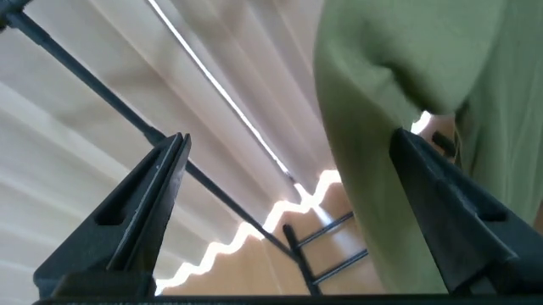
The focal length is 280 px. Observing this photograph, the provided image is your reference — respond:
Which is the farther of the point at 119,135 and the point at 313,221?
the point at 313,221

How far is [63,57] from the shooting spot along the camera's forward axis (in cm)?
39.6

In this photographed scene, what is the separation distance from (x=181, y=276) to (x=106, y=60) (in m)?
1.049

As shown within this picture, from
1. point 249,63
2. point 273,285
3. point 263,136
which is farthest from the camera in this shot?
point 273,285

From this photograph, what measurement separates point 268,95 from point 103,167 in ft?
1.833

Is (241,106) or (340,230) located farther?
(340,230)

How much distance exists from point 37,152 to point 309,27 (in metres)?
0.835

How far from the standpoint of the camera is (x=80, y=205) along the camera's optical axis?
0.912 m

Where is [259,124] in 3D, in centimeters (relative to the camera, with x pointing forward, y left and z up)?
(93.2, 3.3, 9.3)

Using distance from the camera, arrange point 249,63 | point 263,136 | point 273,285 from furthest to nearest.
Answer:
point 273,285 → point 263,136 → point 249,63

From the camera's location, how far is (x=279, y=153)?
1042 millimetres

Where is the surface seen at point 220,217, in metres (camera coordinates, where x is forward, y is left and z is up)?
(1.153, 0.202, -0.269)

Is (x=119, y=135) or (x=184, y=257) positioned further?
(x=184, y=257)

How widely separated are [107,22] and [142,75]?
5.45 inches

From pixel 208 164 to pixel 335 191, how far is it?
1.995 feet

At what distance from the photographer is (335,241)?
1.145 m

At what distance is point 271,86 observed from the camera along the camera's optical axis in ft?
2.808

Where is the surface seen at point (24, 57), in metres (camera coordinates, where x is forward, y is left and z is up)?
(0.618, 0.548, 0.214)

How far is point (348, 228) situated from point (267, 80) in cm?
70.4

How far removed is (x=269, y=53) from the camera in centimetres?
78.6

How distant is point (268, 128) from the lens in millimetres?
953

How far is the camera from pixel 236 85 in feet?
2.677

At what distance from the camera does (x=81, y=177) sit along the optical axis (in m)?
0.856
